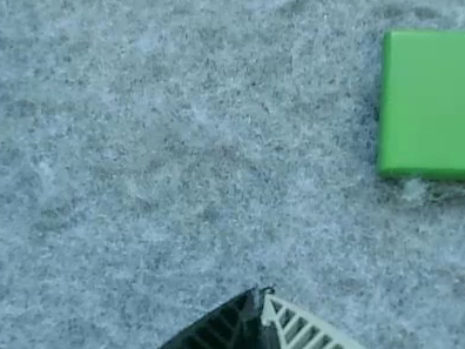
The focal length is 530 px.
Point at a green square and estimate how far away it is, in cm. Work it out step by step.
Pixel: (456, 103)
Opposite edges: (453, 178), (459, 31)
Size in pixels = √((459 − 453)² + (178 − 31)²) = 147 px
Real size ≈ 3.5 cm
Distance from the camera = focal length × real size / size in pixels = 530 × 3.5 / 147 = 12.6 cm
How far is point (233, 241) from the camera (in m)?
0.133
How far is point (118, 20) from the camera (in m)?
0.140
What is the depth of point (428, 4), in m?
0.135
